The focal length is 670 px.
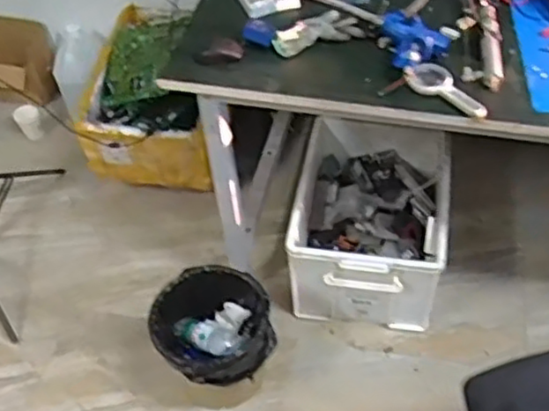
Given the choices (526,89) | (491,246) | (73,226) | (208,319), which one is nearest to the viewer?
(526,89)

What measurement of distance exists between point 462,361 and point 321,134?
0.733 meters

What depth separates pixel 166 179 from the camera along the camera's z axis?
1.963 metres

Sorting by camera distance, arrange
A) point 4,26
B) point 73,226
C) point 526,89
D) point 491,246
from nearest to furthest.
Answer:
point 526,89 → point 491,246 → point 73,226 → point 4,26

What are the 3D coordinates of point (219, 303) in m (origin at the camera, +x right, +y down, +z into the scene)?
(-0.128, 0.238, 1.649)

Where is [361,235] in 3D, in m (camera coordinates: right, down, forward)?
(0.234, 0.080, 1.772)

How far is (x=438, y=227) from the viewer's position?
1.665 metres

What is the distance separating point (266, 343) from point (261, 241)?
560 millimetres

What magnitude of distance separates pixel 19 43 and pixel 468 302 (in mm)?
1695

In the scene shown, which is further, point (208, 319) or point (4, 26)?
point (4, 26)

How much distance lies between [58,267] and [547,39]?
1.432 metres

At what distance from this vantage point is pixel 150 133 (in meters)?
1.849

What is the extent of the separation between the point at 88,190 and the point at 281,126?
2.063 feet

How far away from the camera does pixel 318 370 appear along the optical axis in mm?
1697

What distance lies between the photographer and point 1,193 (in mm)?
2030

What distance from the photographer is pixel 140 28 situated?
197.4cm

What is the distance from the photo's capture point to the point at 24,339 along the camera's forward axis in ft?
6.019

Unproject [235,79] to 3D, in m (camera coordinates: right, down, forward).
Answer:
(-0.068, -0.231, 1.262)

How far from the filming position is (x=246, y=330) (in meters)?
1.547

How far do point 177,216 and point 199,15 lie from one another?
707 mm

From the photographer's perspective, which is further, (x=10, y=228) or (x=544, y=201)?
(x=10, y=228)

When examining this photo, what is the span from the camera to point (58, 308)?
6.451 ft

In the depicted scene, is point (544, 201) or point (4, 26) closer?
point (544, 201)
